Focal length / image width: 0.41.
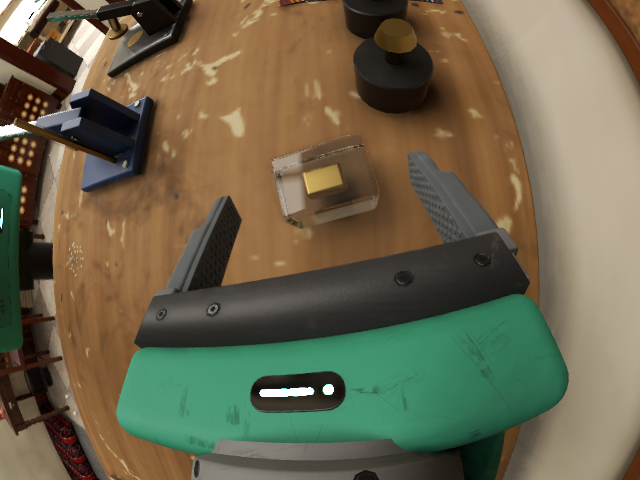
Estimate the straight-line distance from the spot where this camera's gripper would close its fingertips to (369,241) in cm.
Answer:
8.5

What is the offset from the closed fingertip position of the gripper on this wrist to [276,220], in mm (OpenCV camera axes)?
(-38, 13, 81)

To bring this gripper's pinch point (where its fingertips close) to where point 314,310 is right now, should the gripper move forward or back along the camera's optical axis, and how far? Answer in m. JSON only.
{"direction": "back", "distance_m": 0.090}

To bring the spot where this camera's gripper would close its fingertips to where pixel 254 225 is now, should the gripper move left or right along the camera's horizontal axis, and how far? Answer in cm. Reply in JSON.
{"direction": "left", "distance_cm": 5.8}

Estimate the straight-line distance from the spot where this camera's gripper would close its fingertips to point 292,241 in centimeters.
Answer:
8.7

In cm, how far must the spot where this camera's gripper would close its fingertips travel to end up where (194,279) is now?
8.5

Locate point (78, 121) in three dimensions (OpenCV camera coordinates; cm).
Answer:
(-24.5, -12.0, 17.0)

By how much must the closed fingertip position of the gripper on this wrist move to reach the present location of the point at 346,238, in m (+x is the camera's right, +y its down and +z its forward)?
(0.023, 0.029, 0.070)

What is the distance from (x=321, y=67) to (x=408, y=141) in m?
0.121

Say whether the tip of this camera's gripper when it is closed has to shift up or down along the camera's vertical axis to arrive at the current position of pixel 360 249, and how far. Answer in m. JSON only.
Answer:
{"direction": "down", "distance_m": 0.038}

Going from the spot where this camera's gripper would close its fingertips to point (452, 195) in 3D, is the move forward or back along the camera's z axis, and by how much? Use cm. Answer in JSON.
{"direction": "back", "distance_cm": 5.3}

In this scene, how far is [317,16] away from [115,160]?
1.000 feet

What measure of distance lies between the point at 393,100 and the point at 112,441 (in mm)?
630

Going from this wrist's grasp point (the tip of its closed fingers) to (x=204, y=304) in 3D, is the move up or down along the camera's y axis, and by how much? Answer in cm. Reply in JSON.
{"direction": "down", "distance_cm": 4.9}

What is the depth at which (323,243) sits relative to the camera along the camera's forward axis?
0.222 m

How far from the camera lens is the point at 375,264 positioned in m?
0.065

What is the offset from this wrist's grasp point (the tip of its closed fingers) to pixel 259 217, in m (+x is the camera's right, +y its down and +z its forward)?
(-0.054, 0.010, 0.084)

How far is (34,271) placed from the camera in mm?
360

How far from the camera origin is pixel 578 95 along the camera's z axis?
0.121 m

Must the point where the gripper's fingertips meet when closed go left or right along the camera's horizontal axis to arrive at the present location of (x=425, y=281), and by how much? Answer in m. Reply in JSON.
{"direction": "right", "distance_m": 0.025}
